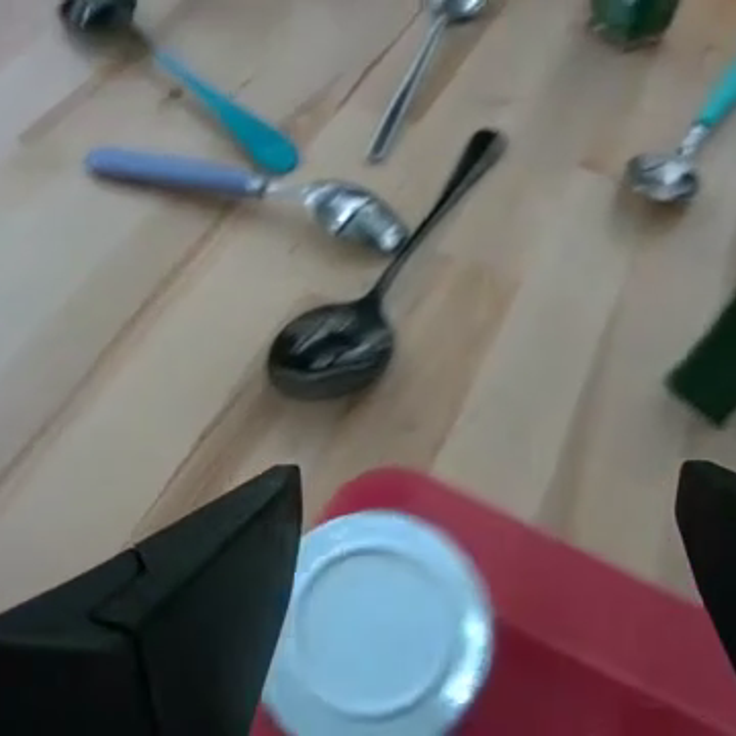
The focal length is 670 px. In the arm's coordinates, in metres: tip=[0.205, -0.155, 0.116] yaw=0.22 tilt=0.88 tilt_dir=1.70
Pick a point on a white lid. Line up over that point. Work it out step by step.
White lid: pixel (387, 636)
Where the gripper would land: (465, 539)
Gap right in the picture ≈ -0.016 m
Gap up in the picture ≈ -0.020 m
Picture right, in the arm's axes = (cos(yaw), sin(yaw)) = (cos(0.22), sin(0.22)) = (0.976, 0.218)
Picture up, in the arm's axes = (-sin(yaw), cos(yaw)) = (-0.218, 0.976)
Move = gap right * picture right + gap up * picture up = -0.016 * (0.976, 0.218) + (-0.020) * (-0.218, 0.976) = (-0.011, -0.023) m
Goal = tip + move = (0.205, -0.155) + (-0.011, -0.023) = (0.194, -0.178) m
Distance to move = sqrt((-0.011)^2 + (-0.023)^2) = 0.025 m
Already lined up (within 0.02 m)? 0.025 >= 0.02, so no
